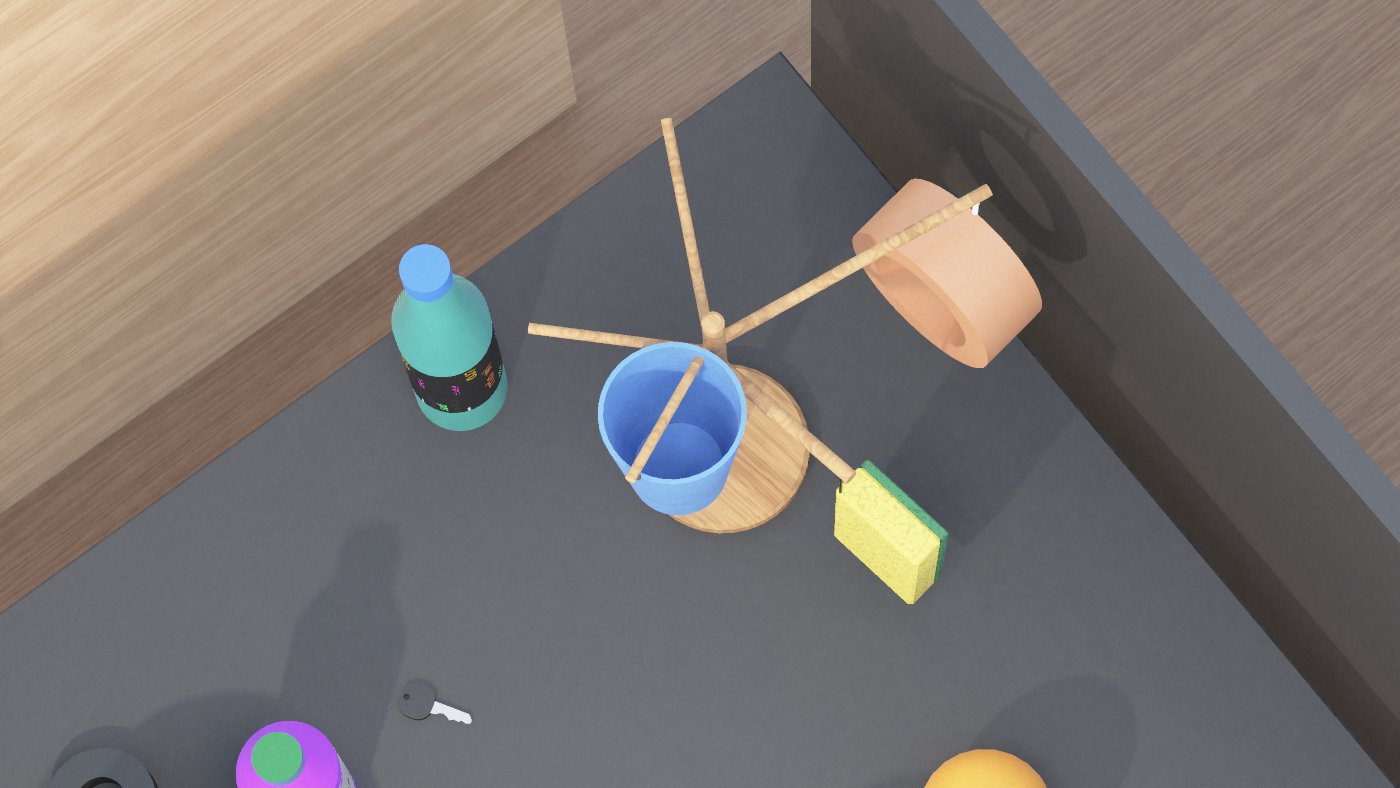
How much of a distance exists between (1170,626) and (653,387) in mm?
392

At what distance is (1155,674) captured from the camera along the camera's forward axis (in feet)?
7.311

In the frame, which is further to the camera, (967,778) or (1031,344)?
(1031,344)

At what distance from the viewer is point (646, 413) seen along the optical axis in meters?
2.102

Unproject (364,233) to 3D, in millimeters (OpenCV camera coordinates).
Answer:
(-289, -138, 3058)

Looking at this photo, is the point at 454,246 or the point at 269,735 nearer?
the point at 269,735

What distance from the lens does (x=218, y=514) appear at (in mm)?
2278

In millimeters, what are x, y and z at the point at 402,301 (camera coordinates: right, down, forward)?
(-180, -56, 2143)

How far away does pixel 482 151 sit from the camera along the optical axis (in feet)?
10.113

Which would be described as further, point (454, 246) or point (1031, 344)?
point (454, 246)

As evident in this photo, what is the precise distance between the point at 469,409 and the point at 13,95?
429 millimetres

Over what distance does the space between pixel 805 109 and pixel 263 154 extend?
1.967 feet

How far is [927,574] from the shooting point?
7.087 feet

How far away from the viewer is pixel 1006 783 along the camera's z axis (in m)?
2.136

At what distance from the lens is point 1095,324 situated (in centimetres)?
226.2

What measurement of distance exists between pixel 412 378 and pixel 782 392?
9.46 inches

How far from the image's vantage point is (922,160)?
7.772 feet
